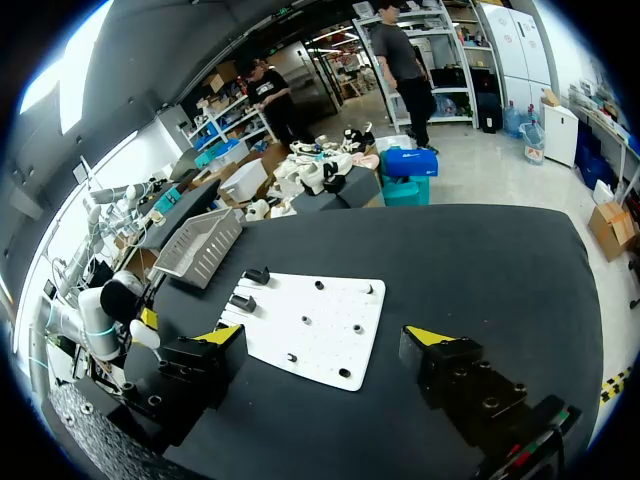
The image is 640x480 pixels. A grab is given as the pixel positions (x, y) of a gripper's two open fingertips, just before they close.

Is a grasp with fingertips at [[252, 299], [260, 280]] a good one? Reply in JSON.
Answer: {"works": false, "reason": "misses"}

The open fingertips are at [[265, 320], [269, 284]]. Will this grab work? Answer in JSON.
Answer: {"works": false, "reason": "slips"}

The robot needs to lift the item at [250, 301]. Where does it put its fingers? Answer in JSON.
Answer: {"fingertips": [[248, 324], [252, 289]]}

